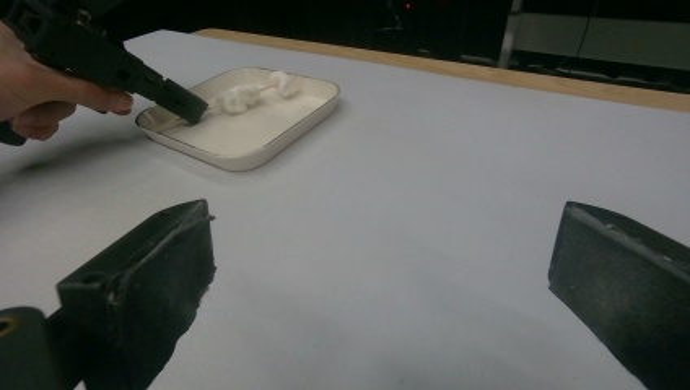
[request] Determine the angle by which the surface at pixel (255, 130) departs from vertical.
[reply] 89 degrees
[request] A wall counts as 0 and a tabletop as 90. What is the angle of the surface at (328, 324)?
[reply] 90 degrees
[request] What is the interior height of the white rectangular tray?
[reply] 0.7 in
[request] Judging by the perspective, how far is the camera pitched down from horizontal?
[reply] 40 degrees
